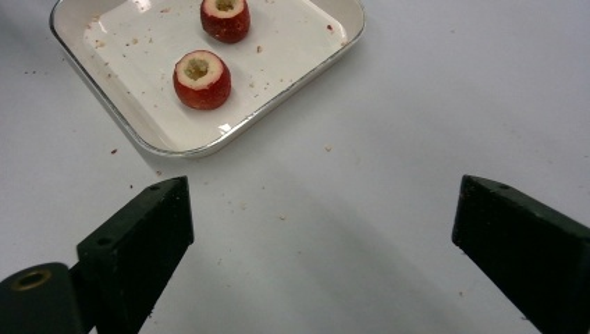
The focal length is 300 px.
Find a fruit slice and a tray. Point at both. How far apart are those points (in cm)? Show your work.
Fruit slice: pixel (202, 80), depth ≈ 15.5 cm
Tray: pixel (125, 39), depth ≈ 19.2 cm
Difference across the image ≈ 7.1 cm
Depth difference = 19.2 - 15.5 = 3.7 cm
Distance = sqrt(difference across the image^2 + depth difference^2) = sqrt(7.1^2 + 3.7^2) = 8.0 cm
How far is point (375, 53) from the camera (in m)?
0.190
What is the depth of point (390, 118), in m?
0.171
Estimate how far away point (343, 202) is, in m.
0.151
